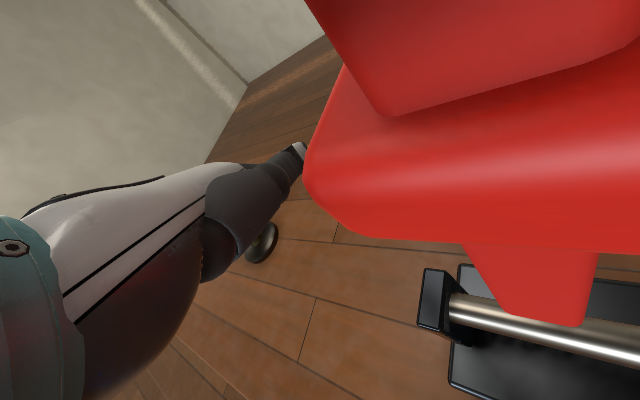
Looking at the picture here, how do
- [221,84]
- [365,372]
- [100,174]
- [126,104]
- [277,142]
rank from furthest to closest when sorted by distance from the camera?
[221,84] > [126,104] > [100,174] > [277,142] > [365,372]

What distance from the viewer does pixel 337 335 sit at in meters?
0.531

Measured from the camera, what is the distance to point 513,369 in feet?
0.937

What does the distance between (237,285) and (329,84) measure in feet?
8.754

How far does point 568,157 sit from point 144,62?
512.9 centimetres

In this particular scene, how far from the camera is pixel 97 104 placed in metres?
3.433

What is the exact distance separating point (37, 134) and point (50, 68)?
846 millimetres

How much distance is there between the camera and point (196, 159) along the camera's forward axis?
14.321 feet

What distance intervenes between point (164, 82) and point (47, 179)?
2.069 meters

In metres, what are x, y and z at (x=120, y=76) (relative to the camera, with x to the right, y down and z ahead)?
(-2.858, -1.769, 3.632)

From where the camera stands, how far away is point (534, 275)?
0.086 m

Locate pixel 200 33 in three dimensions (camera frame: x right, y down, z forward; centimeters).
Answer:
(-214.3, -298.6, 454.7)

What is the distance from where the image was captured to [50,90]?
3.112 metres

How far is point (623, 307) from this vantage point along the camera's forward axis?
259mm

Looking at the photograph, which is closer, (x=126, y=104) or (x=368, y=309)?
(x=368, y=309)

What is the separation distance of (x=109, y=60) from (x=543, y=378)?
16.558 ft

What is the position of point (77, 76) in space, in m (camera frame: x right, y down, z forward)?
(-3.154, -1.606, 3.298)

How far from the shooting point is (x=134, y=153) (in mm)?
3715

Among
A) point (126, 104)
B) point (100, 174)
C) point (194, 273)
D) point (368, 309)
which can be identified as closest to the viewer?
point (194, 273)

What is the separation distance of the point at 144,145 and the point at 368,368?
14.643 feet

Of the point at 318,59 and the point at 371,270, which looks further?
the point at 318,59

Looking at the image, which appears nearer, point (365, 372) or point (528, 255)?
point (528, 255)

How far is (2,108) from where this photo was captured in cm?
283.1
